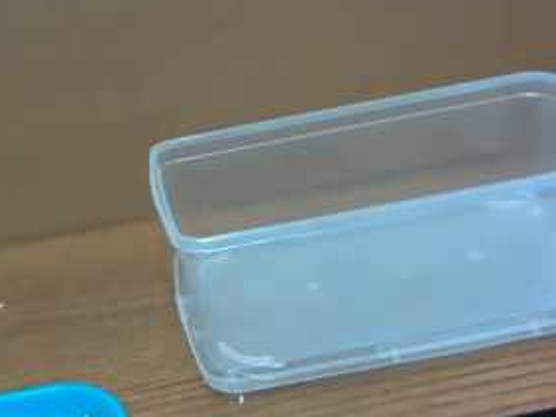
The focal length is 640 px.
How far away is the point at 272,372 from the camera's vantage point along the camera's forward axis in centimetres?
38.8

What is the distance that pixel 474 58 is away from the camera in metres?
0.647

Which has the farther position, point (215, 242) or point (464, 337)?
point (464, 337)

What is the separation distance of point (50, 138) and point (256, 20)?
216 millimetres

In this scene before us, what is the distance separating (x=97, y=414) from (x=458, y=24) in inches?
18.68

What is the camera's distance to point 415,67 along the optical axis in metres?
0.637

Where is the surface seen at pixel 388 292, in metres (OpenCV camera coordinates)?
(0.061, 0.049, 0.386)

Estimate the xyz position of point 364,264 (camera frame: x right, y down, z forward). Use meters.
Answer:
(0.045, 0.031, 0.369)

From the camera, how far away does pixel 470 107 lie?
54.0cm

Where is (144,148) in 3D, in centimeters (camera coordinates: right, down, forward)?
(-12.9, -5.8, 60.3)

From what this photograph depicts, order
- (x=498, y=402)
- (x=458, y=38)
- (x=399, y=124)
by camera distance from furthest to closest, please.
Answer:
(x=458, y=38) → (x=399, y=124) → (x=498, y=402)

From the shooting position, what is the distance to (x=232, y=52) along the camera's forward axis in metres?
0.586

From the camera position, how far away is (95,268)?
1.785ft

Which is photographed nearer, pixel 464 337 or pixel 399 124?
pixel 464 337

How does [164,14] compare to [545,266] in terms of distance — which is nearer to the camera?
[545,266]

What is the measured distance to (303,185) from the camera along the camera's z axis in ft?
1.737

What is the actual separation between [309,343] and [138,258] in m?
0.218

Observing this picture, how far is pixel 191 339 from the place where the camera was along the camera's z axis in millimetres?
427

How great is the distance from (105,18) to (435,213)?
340 mm

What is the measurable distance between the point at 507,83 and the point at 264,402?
322 mm

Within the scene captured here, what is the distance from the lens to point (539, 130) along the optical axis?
1.804 feet

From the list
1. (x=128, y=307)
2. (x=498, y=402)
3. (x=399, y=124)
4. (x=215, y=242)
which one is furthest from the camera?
(x=399, y=124)

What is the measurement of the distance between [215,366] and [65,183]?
29.6 cm
